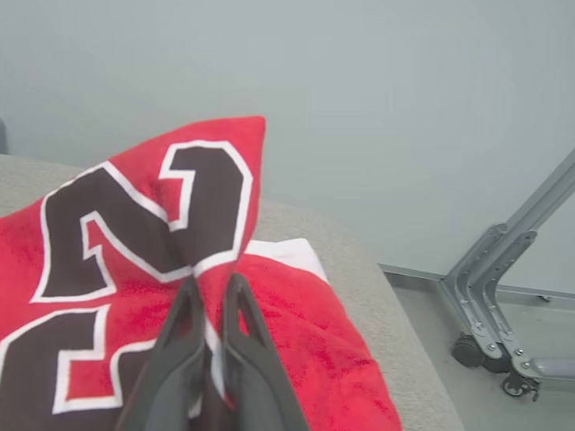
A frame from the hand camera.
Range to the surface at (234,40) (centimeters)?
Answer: roughly 56.7 cm
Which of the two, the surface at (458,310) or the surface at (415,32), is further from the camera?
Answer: the surface at (458,310)
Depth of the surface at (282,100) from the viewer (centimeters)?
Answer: roughly 63.4 cm
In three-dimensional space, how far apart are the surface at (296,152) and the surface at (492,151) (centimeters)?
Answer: roughly 34.2 cm
